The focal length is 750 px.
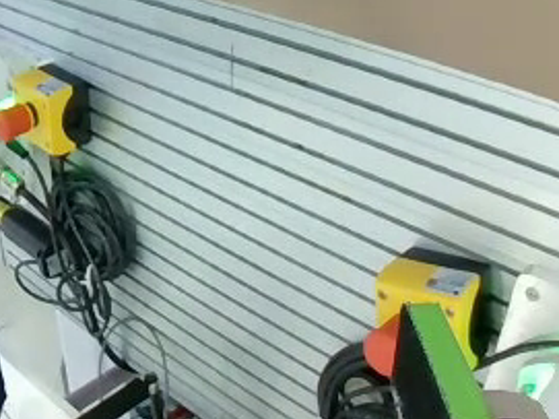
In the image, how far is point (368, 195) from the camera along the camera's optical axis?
2.025ft

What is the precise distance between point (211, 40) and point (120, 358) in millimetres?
546

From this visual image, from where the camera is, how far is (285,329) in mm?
767

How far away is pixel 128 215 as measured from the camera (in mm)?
865

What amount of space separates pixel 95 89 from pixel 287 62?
288 mm

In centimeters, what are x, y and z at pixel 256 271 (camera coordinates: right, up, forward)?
(-2.2, -6.3, 75.5)

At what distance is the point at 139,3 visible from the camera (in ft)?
2.291

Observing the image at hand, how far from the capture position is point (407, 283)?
560 mm

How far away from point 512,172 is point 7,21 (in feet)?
2.138

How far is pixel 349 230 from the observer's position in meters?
0.647

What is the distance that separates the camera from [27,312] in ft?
7.392

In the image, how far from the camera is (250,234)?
2.426ft

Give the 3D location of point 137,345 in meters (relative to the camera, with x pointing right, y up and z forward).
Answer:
(-0.187, -0.186, 0.986)

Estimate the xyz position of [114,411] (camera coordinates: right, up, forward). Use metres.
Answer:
(-0.158, -0.203, 0.711)

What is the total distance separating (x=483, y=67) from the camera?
0.352 metres
